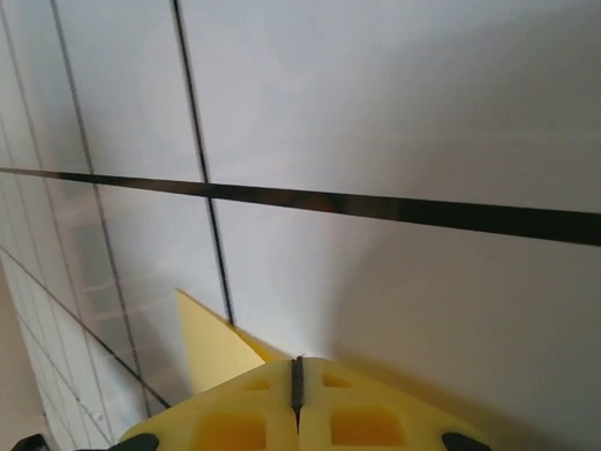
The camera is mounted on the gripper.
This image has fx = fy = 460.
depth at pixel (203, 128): 11 centimetres
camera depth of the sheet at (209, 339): 14 centimetres
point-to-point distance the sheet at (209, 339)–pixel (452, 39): 11 centimetres
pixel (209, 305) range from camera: 14 centimetres
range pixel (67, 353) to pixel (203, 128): 33 centimetres
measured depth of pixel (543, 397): 6 centimetres
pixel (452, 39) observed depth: 6 centimetres
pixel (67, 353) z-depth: 37 centimetres
